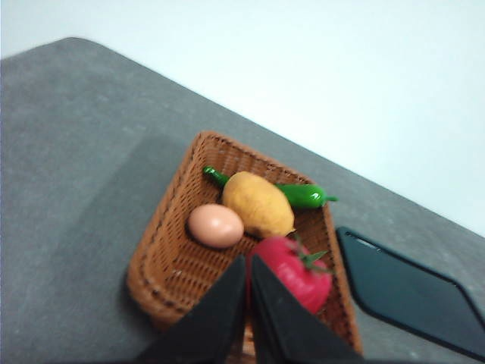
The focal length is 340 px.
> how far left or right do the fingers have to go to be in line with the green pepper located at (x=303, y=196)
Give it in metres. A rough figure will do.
Probably 0.07 metres to the right.
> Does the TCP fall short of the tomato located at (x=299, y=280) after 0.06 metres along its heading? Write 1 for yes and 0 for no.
1
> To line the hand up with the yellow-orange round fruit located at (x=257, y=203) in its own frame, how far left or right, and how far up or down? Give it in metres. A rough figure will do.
The gripper should go 0.01 metres to the right and 0.08 metres down.
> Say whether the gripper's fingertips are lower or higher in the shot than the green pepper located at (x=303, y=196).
In the shot, the gripper's fingertips appear lower than the green pepper located at (x=303, y=196).
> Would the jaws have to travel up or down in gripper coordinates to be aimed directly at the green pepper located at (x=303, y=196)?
In the tool frame, the vertical direction toward the green pepper located at (x=303, y=196) is down.
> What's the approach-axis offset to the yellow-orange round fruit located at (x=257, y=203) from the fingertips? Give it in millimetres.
It's 242 millimetres.
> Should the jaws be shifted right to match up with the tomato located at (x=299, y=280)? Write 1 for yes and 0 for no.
1
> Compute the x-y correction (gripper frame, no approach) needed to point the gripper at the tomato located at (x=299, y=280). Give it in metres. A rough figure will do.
To center the tomato located at (x=299, y=280) on the tool axis, the gripper moves 0.04 metres to the right and 0.10 metres down.
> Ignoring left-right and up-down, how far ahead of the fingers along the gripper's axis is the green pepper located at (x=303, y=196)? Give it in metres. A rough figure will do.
Approximately 0.30 metres.
